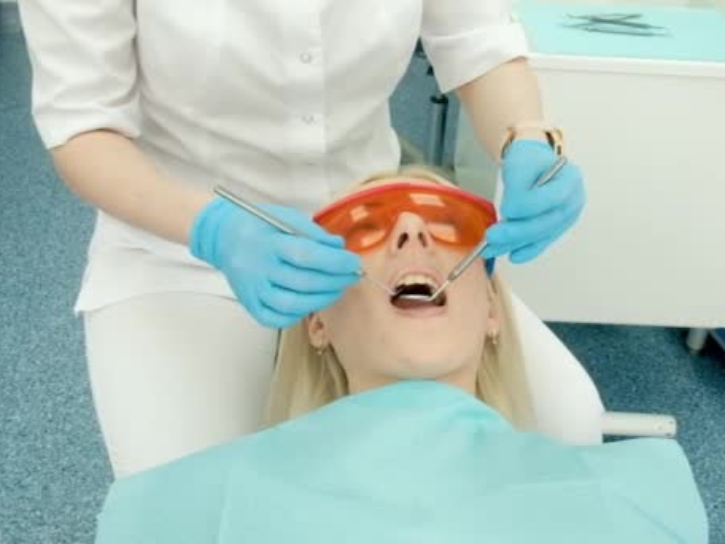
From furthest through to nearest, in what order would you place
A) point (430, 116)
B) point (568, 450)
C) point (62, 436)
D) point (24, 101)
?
point (24, 101)
point (430, 116)
point (62, 436)
point (568, 450)

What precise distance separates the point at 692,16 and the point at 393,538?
4.10 ft

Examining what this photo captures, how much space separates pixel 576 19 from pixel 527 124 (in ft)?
2.09

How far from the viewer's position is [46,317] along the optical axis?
6.81ft

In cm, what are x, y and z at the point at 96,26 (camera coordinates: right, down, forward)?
(-28, -26, 96)

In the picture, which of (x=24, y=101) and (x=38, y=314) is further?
(x=24, y=101)

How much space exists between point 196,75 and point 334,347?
34 cm

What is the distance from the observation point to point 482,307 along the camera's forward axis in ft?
3.36

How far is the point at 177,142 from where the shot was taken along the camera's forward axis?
1.10m

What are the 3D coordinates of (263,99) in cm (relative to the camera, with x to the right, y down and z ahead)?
(-11, -20, 105)

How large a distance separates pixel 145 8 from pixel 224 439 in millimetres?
485

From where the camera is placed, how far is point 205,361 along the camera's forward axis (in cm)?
107

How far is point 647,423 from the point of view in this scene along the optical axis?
1694 millimetres

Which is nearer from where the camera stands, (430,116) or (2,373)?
(2,373)

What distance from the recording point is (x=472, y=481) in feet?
2.83

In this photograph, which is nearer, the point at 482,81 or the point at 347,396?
the point at 347,396

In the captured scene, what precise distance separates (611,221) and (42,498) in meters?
1.14

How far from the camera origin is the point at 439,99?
7.25 ft

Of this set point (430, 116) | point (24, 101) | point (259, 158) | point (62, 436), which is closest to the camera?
point (259, 158)

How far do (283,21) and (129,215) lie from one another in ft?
0.88

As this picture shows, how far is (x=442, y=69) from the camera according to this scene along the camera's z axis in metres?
1.22

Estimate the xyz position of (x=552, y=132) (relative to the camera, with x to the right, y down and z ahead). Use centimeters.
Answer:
(22, -16, 107)

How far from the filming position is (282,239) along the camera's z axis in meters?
0.89
